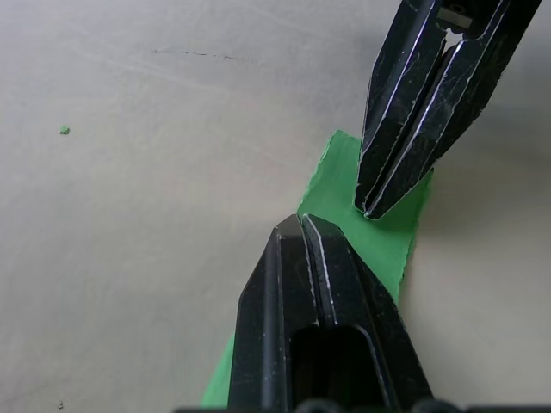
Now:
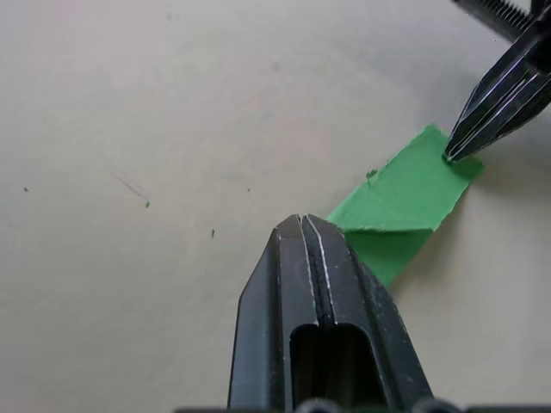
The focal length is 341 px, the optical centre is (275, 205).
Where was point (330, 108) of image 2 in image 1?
[167, 199]
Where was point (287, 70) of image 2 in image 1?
[86, 157]
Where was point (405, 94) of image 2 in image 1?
[277, 123]
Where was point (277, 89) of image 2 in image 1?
[74, 200]
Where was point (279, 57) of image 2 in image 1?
[69, 136]
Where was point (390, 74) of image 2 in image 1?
[248, 99]
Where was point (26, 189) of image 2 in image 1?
out of view
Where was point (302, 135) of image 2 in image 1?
[129, 273]
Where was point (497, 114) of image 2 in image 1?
[413, 125]
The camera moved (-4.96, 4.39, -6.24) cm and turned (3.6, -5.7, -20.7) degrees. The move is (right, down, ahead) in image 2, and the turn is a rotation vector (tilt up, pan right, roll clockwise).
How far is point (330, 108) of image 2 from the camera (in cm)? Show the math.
Match in image 1: (167, 199)
Lens distortion: small
Without the rotation = (167, 199) rotated by (-3.6, 5.7, 20.7) degrees = (208, 189)
Shift in x = 208 − 330 = -122 px
Pixels from centre = 208 − 275 = -67 px
Depth = (focal length × move right − pixels from centre × move ahead) ÷ shift = (341 × (-4.96) − (-67) × (-6.24)) ÷ (-122) = (-1691.36 − 418.08) ÷ (-122) = -2109.44 ÷ (-122) = 17.3 cm
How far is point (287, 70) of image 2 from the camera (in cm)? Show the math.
Match in image 1: (86, 157)
Lens distortion: small
Without the rotation = (86, 157) rotated by (-3.6, 5.7, 20.7) degrees = (153, 126)
Shift in x = 153 − 287 = -134 px
Pixels from centre = 153 − 275 = -122 px
Depth = (focal length × move right − pixels from centre × move ahead) ÷ shift = (341 × (-4.96) − (-122) × (-6.24)) ÷ (-134) = (-1691.36 − 761.28) ÷ (-134) = -2452.64 ÷ (-134) = 18.3 cm
